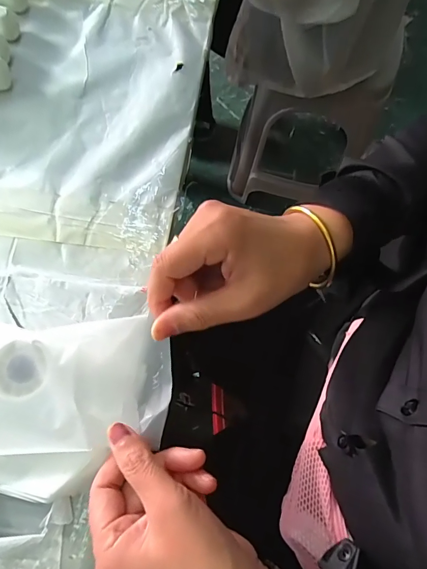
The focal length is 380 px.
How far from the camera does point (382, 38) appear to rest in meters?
0.658

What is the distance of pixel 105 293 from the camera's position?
332mm

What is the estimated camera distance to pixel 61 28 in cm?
43.0

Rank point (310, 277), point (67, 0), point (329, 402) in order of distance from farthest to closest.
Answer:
point (67, 0)
point (329, 402)
point (310, 277)

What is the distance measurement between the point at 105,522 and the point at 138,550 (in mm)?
29

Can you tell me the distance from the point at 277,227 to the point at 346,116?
30.77 inches

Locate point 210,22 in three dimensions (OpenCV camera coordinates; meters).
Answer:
(-0.003, -0.301, 0.442)

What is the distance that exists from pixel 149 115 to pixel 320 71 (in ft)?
1.422

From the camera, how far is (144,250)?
0.353 m

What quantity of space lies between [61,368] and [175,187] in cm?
19.9

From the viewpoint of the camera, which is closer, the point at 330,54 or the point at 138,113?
the point at 138,113

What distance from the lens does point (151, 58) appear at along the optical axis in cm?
42.2

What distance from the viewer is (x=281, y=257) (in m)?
0.254

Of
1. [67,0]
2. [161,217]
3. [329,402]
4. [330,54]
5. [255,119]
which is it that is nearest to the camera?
[329,402]

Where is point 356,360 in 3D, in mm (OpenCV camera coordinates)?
(119, 63, 322)

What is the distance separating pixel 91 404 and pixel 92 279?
114 millimetres

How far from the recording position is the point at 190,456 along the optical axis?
0.269m

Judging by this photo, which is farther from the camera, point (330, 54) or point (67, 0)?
point (330, 54)

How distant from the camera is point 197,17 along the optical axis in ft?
1.465

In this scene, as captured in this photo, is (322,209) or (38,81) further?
(38,81)

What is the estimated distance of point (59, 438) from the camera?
0.879 feet

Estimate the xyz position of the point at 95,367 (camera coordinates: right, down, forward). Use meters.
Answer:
(-0.088, 0.062, 0.285)

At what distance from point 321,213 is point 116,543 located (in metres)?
0.253
